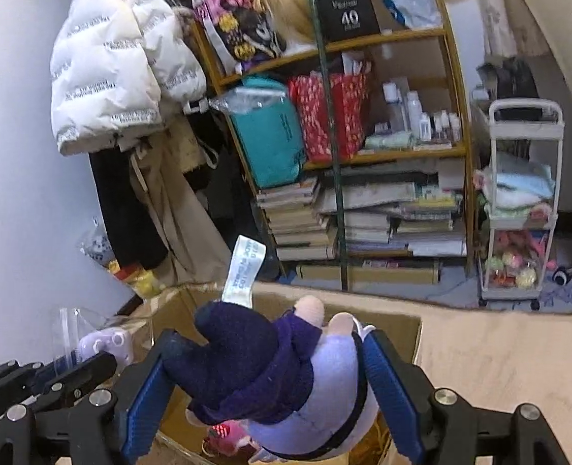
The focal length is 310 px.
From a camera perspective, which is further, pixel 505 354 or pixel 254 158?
pixel 254 158

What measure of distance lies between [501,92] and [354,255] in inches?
26.68

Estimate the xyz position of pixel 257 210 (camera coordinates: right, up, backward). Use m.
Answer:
(-0.095, 0.076, -1.055)

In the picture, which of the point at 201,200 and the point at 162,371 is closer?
the point at 162,371

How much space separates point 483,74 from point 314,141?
517 mm

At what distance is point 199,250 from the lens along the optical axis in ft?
3.591

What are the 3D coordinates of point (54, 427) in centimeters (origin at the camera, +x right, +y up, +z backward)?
(-6.2, -5.2, -5.5)

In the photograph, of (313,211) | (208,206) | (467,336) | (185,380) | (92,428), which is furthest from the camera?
(208,206)

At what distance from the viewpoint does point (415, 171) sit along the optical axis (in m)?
0.870

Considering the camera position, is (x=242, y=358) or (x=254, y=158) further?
(x=254, y=158)

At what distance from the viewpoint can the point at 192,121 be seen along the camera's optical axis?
998mm

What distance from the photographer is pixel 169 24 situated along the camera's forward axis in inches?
27.40

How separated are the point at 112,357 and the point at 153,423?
0.389 feet

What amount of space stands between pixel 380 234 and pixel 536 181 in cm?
51.6

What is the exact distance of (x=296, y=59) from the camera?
30.10 inches

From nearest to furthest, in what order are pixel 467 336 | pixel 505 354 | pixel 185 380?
1. pixel 185 380
2. pixel 505 354
3. pixel 467 336

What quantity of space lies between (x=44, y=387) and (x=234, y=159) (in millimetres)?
1030

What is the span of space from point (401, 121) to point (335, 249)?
464 mm

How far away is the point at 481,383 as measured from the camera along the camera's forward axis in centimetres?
23.1

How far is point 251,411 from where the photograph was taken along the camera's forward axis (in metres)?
0.087

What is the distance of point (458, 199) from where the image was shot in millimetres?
831

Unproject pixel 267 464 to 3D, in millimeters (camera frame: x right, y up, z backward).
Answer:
(-11, -155, -168)

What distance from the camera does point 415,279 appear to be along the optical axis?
0.952 metres
